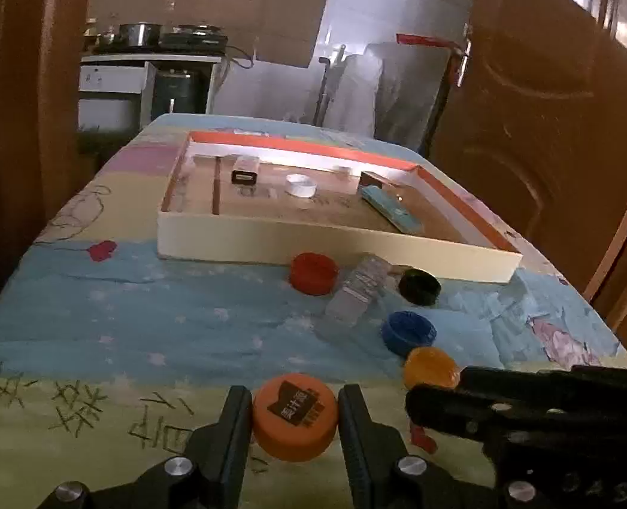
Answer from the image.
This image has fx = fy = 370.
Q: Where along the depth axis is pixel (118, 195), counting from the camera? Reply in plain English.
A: Pixel (118, 195) has a depth from the camera of 289 mm.
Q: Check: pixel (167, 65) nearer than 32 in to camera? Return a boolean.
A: false
